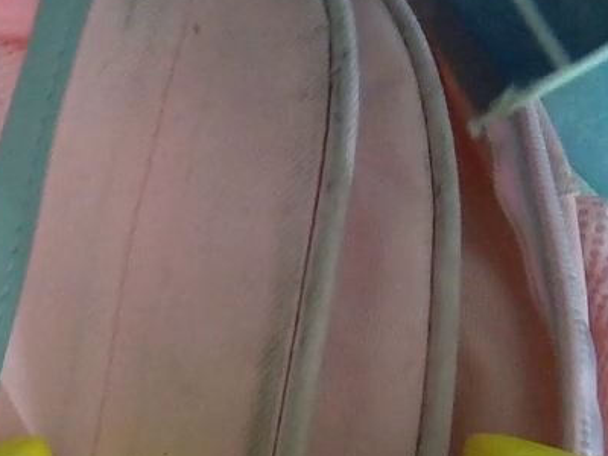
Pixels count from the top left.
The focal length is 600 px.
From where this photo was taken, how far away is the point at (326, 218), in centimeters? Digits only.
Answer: 10.4
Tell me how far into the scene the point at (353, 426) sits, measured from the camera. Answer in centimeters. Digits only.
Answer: 10.7
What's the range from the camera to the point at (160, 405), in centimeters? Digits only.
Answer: 9.5
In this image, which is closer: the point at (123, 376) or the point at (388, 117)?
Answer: point at (123, 376)
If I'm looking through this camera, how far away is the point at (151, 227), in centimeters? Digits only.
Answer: 10.0
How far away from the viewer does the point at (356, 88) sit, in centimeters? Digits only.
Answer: 11.1
